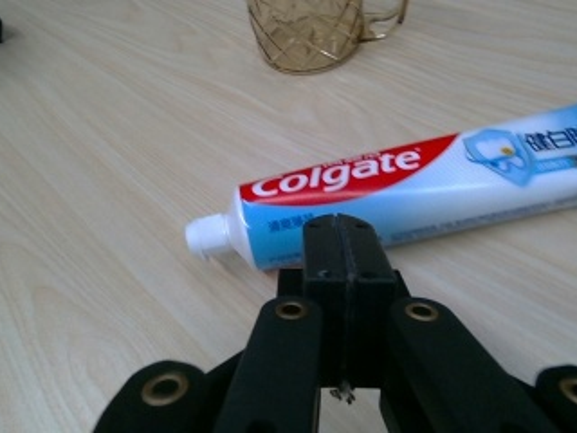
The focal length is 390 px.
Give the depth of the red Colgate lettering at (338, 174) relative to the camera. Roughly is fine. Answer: 0.16 m.
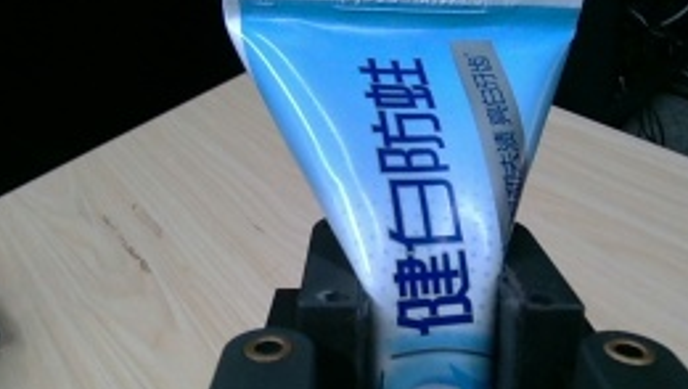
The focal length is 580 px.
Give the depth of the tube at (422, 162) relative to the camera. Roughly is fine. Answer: 0.09 m.
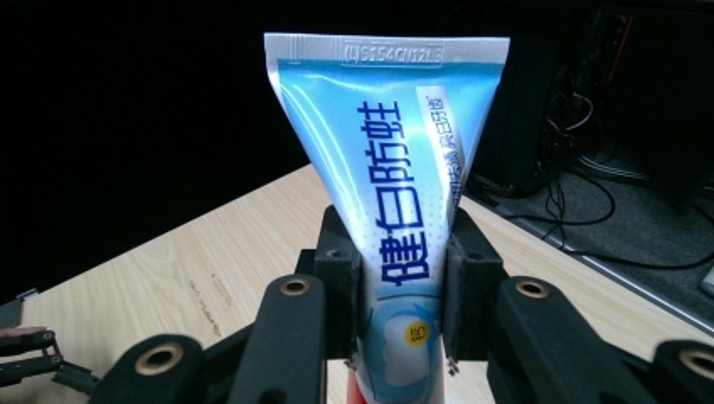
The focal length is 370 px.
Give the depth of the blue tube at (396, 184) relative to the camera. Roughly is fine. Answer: 0.09 m.
